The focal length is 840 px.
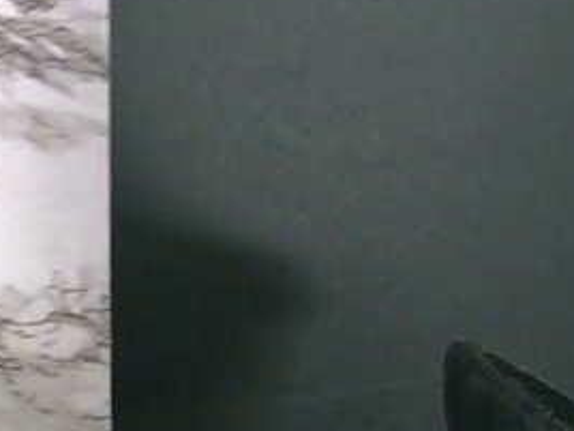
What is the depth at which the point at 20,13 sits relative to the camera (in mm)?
306

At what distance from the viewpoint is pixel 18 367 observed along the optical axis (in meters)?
0.299

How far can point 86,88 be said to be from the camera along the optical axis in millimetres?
315

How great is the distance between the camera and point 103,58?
1.045 feet

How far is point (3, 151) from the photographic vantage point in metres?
0.301

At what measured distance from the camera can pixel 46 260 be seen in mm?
305
